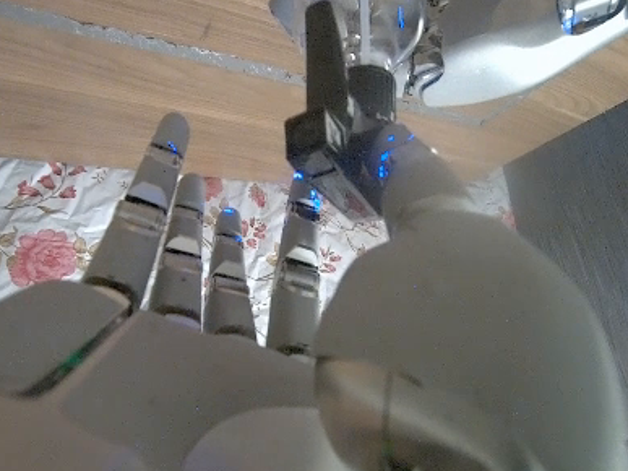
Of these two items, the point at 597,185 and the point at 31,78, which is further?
the point at 597,185

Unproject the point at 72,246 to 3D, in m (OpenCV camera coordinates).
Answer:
(-0.357, 0.014, 0.506)

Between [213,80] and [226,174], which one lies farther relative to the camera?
[226,174]

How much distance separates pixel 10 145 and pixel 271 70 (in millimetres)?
372

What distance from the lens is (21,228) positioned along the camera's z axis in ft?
1.579

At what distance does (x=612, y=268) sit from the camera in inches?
66.44

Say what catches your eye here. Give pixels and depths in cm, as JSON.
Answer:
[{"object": "spray bottle", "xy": [359, 5], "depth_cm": 18.0}]

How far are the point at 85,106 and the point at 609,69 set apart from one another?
724 millimetres

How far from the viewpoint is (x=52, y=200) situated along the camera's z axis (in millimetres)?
511

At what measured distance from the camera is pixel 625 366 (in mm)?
1623

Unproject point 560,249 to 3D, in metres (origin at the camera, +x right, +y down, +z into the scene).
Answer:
(1.172, 0.065, 1.848)

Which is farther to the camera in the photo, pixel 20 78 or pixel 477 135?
pixel 477 135

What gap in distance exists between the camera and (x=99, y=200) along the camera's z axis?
1.786ft

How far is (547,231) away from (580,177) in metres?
0.259

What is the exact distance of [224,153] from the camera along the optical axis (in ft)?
1.938

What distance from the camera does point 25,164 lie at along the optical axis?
0.507m

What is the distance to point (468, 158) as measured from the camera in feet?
2.551

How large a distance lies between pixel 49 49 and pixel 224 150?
0.862 feet
